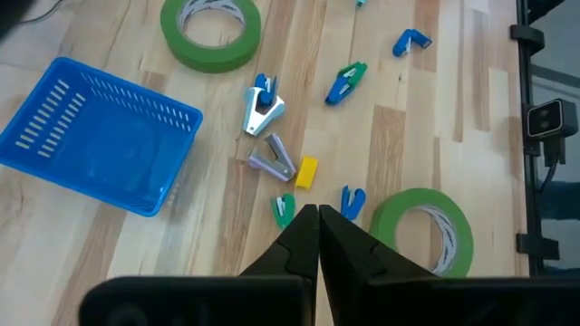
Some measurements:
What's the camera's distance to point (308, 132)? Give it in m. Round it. 0.37m
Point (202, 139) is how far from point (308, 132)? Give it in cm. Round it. 13cm
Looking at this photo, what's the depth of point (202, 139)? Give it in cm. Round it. 34cm
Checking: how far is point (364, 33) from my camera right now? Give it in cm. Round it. 42cm
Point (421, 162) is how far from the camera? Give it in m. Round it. 0.39m
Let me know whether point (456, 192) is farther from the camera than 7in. yep
